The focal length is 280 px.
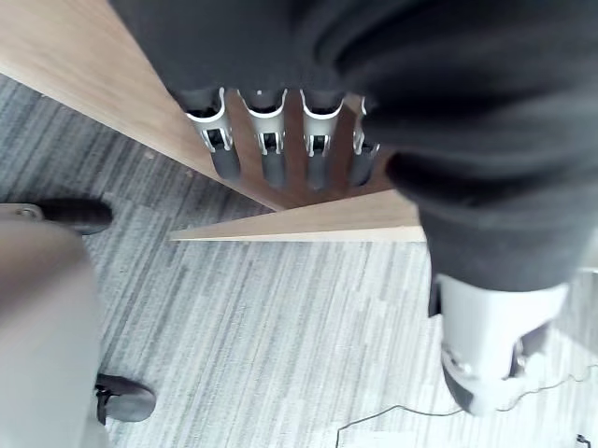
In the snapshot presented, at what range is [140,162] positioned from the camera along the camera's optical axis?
0.593m

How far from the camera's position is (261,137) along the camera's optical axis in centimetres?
14.7

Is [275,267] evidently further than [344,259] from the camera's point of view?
No

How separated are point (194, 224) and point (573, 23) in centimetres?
67.8

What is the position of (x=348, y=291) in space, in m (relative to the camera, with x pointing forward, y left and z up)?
(0.907, -0.133, -0.190)

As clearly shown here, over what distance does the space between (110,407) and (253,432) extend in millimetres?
340

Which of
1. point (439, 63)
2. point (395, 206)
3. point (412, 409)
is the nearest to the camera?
point (439, 63)

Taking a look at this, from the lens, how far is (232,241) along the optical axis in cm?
69.6

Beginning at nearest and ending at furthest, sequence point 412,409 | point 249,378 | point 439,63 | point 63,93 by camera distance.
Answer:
point 439,63 → point 63,93 → point 249,378 → point 412,409

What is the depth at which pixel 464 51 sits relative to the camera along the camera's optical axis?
0.042 metres

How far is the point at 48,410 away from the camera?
0.616ft

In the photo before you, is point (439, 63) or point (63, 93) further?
point (63, 93)

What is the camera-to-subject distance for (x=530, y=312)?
4.7 cm

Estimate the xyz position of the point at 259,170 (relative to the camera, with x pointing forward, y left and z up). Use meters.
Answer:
(0.681, 0.115, 0.148)

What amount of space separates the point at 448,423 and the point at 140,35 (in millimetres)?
1542

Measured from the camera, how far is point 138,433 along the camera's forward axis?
0.573 metres

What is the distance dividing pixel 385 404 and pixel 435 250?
1.126 meters

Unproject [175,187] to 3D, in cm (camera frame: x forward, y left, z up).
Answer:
(62.8, 29.2, 9.9)

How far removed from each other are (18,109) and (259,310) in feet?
2.004

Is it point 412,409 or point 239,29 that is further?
point 412,409

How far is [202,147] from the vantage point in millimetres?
605

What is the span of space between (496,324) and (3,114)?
2.402 feet

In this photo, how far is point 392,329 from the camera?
101.8 centimetres
